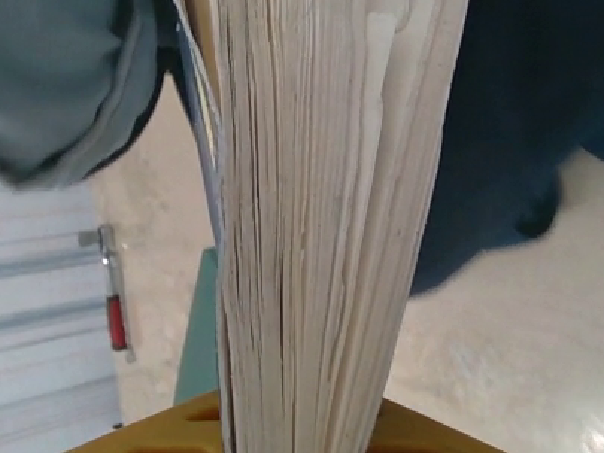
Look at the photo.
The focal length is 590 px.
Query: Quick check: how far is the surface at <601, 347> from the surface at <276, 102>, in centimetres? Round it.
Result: 18 centimetres
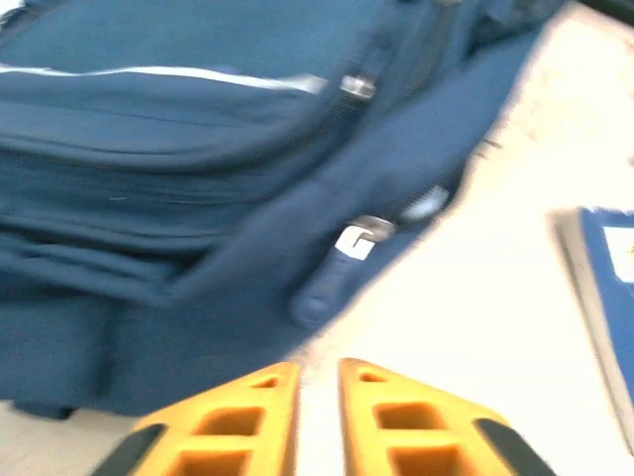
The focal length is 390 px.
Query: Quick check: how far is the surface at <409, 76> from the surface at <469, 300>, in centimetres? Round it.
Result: 12 centimetres
